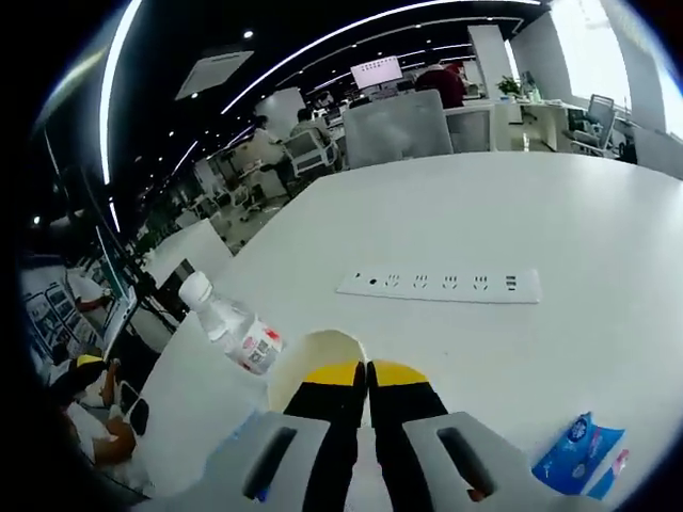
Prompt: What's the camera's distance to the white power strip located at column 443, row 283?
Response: 29.9 centimeters.

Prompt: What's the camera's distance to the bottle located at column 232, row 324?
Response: 17.8 centimeters.

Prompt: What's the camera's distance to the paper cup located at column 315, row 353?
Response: 15.5 centimeters.

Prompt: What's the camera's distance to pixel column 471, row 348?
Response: 21.4 centimeters.

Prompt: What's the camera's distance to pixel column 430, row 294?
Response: 29.1 centimeters.

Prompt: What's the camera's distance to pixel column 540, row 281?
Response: 23.4 centimeters.

